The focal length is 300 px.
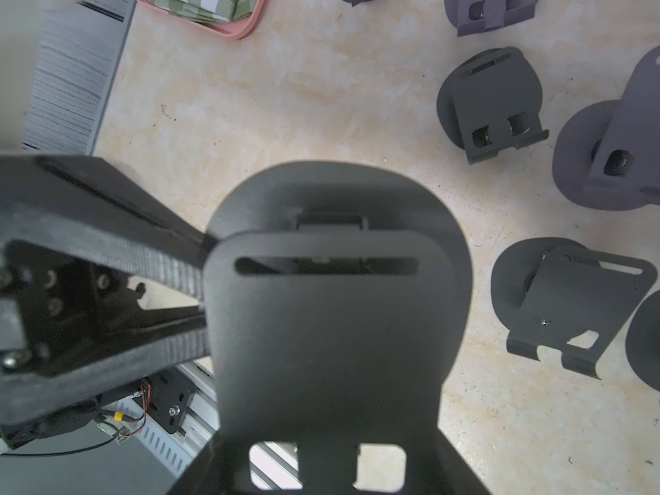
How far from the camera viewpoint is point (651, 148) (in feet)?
0.631

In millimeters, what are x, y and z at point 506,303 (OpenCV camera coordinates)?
(158, 47, 263)

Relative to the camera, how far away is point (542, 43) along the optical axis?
0.267 m

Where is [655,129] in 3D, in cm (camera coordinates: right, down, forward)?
(20.2, -6.8, 18.8)

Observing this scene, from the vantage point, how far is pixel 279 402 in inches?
2.79

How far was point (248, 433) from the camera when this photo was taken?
0.072 meters

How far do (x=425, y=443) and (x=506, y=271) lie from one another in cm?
23.6

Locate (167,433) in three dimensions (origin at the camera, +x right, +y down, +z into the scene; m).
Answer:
(-0.219, 0.233, 0.386)

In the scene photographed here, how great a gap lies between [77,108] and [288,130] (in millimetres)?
380

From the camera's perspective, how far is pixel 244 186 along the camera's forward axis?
8.0cm

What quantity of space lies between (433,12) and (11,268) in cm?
36.1

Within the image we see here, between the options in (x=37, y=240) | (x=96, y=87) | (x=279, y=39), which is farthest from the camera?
(x=96, y=87)

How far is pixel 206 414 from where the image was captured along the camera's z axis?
0.367 metres

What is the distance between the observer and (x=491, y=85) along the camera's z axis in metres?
0.263

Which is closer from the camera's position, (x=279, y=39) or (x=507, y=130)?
(x=507, y=130)

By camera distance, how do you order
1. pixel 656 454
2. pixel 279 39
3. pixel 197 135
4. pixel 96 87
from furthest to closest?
1. pixel 96 87
2. pixel 197 135
3. pixel 279 39
4. pixel 656 454

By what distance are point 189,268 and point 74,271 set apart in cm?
4.0

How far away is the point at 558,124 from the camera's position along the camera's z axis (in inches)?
10.19

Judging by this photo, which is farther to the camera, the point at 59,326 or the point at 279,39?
the point at 279,39

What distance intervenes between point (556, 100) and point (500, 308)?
0.568ft

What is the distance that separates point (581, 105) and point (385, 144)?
0.164m

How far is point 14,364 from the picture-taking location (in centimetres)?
7.5

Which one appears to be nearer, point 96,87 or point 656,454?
point 656,454
